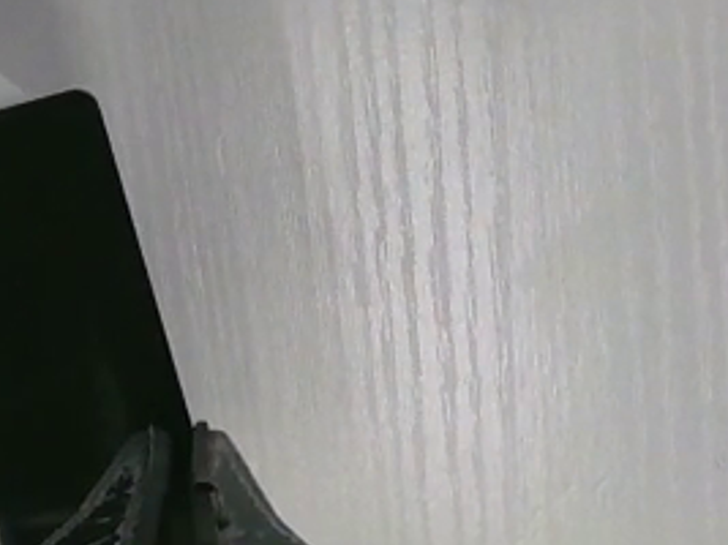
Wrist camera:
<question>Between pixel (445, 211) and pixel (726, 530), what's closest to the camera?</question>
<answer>Looks like pixel (445, 211).</answer>
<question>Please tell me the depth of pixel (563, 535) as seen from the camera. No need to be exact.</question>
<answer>That's 213 mm.</answer>
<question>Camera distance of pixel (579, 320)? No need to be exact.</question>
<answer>Somewhere near 201 mm.</answer>
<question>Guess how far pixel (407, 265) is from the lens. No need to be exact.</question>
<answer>Somewhere near 192 mm.</answer>
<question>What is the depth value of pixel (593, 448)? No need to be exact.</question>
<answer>209 mm.</answer>
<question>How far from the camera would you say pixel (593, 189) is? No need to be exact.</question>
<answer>Looks like 195 mm.</answer>
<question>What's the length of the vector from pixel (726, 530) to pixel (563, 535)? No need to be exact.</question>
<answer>I get 33 mm.</answer>
